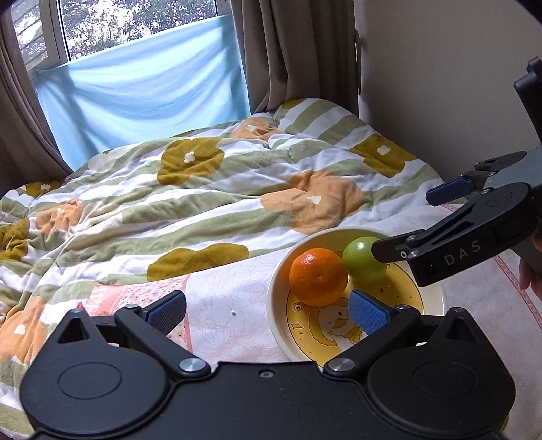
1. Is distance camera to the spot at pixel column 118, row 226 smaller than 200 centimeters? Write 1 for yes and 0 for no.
1
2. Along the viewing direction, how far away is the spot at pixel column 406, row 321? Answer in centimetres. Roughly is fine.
Approximately 8 centimeters.
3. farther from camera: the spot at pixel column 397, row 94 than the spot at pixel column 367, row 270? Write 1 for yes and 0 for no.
1
